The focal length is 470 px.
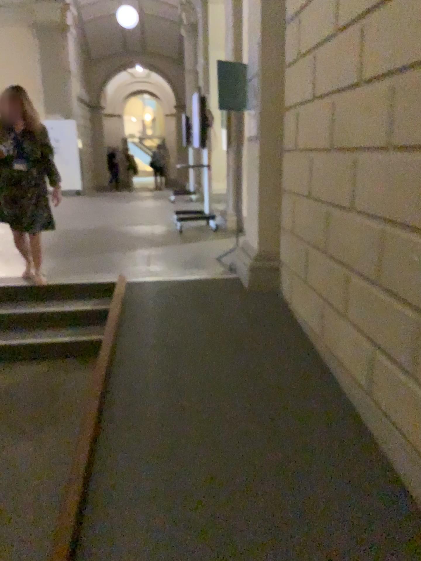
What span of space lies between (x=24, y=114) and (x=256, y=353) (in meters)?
2.73

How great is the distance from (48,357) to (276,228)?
2023mm

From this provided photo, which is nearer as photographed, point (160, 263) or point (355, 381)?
point (355, 381)

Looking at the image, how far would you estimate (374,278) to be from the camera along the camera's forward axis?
2031 mm

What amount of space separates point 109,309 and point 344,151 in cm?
196

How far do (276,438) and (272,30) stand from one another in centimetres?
273

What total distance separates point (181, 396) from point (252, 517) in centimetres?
82

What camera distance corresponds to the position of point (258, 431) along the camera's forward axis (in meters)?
2.17

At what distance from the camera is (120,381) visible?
101 inches

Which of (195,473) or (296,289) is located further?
(296,289)

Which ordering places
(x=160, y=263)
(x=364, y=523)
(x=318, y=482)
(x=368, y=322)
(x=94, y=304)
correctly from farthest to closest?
(x=160, y=263), (x=94, y=304), (x=368, y=322), (x=318, y=482), (x=364, y=523)

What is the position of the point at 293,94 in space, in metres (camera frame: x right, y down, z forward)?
(0.56, -1.20, 3.16)

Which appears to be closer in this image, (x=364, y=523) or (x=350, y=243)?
(x=364, y=523)

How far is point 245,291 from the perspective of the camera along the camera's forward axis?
3781 millimetres

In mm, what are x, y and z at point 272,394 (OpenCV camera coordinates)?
(322, 622, 2447)

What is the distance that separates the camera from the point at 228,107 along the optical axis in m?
4.16

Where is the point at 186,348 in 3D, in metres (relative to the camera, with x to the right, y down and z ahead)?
(-0.14, 0.46, 2.92)

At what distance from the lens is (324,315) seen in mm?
2713

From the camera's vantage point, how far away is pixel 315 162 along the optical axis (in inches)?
109

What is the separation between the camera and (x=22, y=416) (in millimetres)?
2717

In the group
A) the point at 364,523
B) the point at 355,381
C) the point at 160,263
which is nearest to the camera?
the point at 364,523

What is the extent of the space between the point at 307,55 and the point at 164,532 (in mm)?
2629

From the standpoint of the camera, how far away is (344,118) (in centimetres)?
229
